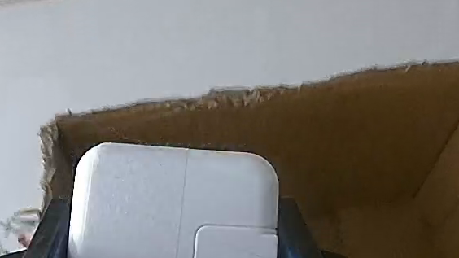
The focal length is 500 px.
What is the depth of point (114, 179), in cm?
9.4
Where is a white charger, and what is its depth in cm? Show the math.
Pixel: (169, 230)
Opposite edges: (69, 242), (276, 256)
Apparent size = sqrt((276 - 69)**2 + (256 - 242)**2) = 207 px
Actual size ~ 4.0 cm
Depth = focal length * actual size / apparent size = 500 * 4.0 / 207 = 9.7 cm
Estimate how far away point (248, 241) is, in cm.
9.1
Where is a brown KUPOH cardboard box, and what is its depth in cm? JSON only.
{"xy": [395, 161], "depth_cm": 27.2}
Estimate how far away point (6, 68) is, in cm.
46.1
